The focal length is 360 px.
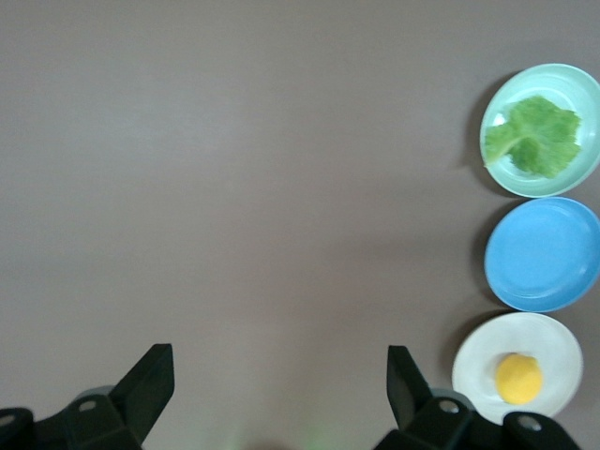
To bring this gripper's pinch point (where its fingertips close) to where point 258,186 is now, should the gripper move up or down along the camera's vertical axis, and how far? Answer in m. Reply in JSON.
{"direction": "up", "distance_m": 0.131}

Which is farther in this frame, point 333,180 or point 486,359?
point 486,359

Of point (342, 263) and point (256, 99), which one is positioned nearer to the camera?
point (256, 99)

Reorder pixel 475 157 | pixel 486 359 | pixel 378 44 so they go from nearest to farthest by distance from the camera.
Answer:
1. pixel 378 44
2. pixel 475 157
3. pixel 486 359

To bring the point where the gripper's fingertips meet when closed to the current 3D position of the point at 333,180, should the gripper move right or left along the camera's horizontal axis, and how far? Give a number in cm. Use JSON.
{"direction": "right", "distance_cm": 5.9}

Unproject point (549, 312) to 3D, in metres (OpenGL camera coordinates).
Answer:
(0.441, -0.149, -0.643)

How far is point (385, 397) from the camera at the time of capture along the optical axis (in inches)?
26.39

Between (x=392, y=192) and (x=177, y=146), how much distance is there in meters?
0.350

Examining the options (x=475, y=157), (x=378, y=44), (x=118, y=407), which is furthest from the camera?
(x=475, y=157)

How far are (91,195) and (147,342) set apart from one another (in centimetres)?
26.9

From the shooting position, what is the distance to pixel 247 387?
66.1 centimetres

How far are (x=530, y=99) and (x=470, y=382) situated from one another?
0.487 meters

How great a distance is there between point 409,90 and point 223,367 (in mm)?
564

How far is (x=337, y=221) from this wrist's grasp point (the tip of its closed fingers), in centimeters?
44.7

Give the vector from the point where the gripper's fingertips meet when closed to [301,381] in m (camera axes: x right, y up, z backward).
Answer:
(0.007, -0.215, -0.496)

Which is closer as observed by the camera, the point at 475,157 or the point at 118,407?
the point at 118,407

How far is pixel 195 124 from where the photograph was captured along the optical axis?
56.3cm

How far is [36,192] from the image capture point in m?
0.580

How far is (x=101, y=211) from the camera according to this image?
0.588 meters

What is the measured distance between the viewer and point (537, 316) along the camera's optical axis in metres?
0.624

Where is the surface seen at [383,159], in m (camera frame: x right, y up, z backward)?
(0.129, 0.111, -0.581)

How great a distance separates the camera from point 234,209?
59.2 cm

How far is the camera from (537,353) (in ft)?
2.133

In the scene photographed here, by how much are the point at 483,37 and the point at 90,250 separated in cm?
71.0

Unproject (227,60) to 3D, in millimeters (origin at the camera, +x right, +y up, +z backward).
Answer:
(-114, 254, -545)

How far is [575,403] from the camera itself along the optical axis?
68.1 cm

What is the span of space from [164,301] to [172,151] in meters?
0.254
